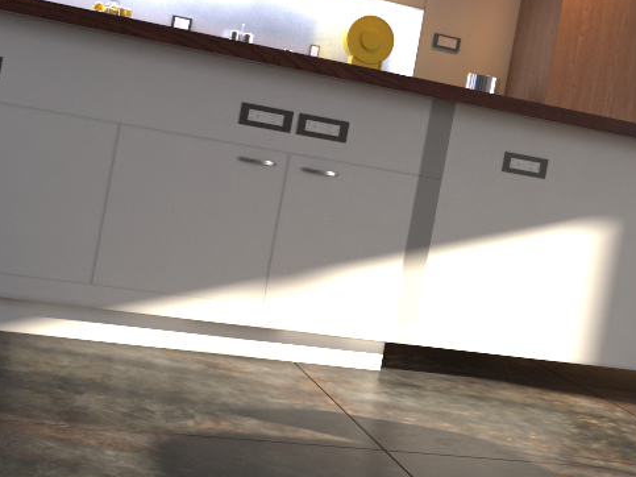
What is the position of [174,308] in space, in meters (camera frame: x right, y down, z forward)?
(-0.43, 0.21, 3.64)

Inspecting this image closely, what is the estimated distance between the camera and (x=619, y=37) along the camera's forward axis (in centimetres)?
619

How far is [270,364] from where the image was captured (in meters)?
3.71

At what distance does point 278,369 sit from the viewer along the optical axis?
12.0 ft

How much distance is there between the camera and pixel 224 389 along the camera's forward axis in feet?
10.7

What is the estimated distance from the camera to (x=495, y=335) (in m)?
3.92

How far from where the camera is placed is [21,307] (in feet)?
11.8

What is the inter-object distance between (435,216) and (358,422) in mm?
929

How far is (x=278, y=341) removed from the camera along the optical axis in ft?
12.5

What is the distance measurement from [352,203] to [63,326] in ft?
3.09

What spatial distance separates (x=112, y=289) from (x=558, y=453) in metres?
1.41

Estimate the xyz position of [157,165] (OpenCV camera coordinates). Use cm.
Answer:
(-48, -22, 357)

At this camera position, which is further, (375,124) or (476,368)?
(476,368)

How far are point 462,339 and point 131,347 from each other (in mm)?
1070

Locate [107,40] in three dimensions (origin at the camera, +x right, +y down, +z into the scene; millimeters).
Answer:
(-611, -582, 3492)

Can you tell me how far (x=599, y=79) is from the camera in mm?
6186

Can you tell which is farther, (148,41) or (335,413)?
(148,41)

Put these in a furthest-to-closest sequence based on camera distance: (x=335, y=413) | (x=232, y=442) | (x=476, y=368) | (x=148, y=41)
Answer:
(x=476, y=368)
(x=148, y=41)
(x=335, y=413)
(x=232, y=442)

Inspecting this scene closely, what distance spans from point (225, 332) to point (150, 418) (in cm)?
92

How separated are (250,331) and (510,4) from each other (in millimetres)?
3519

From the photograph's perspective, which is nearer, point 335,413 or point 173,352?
point 335,413

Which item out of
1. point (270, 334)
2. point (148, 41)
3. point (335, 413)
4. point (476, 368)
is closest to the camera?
point (335, 413)

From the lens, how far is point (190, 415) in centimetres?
293
